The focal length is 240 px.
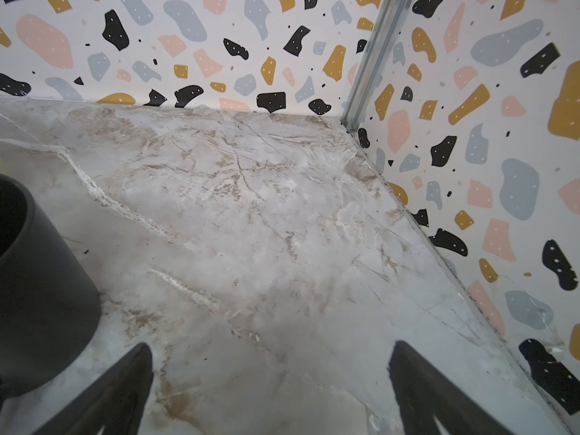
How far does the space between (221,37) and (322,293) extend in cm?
37.8

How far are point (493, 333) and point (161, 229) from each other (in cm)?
32.7

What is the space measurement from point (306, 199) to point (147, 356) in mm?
237

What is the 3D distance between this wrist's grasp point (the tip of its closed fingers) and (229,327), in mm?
106

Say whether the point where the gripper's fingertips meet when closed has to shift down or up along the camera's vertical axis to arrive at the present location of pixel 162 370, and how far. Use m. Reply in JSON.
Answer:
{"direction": "down", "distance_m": 0.047}

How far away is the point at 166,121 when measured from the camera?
13.59 inches

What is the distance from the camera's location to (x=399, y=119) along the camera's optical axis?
0.419 m

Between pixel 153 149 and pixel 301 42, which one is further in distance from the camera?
pixel 301 42

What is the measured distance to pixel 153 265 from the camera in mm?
205

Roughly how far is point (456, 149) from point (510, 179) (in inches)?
2.79

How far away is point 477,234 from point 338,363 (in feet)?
0.813

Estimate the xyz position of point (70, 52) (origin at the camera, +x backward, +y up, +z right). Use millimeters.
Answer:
(-324, 221, -314)

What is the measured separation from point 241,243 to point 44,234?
146 mm

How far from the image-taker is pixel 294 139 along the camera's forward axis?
0.390 m

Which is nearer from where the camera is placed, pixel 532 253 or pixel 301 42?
pixel 532 253

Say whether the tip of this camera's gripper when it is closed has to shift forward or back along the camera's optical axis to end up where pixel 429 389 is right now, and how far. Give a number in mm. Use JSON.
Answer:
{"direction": "back", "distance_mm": 19}

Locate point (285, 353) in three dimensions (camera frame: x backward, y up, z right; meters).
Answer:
(-0.186, -0.096, -0.004)

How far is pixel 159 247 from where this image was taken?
0.712 feet

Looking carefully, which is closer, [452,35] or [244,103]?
[452,35]

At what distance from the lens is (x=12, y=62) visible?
1.024ft

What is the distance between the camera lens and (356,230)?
0.289m

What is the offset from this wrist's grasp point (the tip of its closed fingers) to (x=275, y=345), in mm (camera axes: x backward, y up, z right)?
(-94, -42, -4)

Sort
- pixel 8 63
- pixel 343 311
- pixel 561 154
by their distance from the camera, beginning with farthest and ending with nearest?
pixel 8 63 → pixel 561 154 → pixel 343 311

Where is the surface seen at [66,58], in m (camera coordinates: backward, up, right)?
(-0.328, 0.215, -0.325)

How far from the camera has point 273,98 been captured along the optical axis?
0.453 metres

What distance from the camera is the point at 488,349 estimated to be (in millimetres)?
230

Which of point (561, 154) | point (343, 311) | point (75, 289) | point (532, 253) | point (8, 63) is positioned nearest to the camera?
point (75, 289)
